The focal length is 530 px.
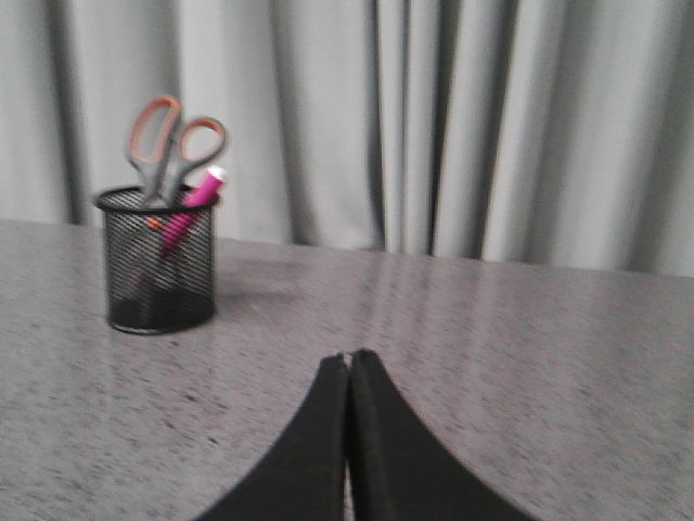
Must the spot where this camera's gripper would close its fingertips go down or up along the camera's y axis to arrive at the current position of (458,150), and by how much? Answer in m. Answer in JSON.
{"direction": "up", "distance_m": 0.142}

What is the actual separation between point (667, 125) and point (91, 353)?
594mm

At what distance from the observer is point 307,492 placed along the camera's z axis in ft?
0.215

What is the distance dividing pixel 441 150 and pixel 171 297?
349mm

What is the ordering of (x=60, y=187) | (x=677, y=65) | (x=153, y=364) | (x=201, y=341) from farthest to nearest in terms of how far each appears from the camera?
(x=60, y=187) > (x=677, y=65) > (x=201, y=341) > (x=153, y=364)

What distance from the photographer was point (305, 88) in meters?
0.616

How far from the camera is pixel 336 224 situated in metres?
0.660

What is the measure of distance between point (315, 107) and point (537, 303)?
1.079 feet

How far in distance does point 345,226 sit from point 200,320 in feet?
0.922

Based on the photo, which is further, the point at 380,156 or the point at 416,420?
the point at 380,156

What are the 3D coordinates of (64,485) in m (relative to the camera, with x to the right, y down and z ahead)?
(-0.131, 0.108, 0.244)

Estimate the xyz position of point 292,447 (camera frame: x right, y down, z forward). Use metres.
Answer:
(-0.009, 0.029, 0.077)

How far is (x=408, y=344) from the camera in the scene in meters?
0.397

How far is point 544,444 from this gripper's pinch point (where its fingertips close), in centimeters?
21.6

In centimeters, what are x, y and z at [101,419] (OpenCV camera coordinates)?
(-13.6, 9.2, 29.1)

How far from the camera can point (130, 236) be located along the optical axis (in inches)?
14.41

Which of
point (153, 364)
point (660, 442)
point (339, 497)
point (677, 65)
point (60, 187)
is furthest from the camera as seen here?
point (60, 187)

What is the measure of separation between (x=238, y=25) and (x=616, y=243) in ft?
1.584

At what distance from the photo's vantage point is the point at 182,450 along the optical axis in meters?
0.270

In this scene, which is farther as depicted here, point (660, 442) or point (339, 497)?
point (660, 442)

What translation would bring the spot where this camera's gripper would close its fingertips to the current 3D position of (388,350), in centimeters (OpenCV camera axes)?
(2.7, 4.1, 26.9)

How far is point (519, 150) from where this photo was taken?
58.4 cm

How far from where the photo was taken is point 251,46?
584 millimetres

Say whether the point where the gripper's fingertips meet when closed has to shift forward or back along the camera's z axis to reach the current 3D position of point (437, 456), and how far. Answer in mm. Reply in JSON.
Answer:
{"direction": "back", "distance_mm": 44}

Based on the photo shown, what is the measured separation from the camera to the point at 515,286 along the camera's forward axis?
1.737 ft

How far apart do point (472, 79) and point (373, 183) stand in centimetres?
15.8

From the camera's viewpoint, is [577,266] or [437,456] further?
[577,266]
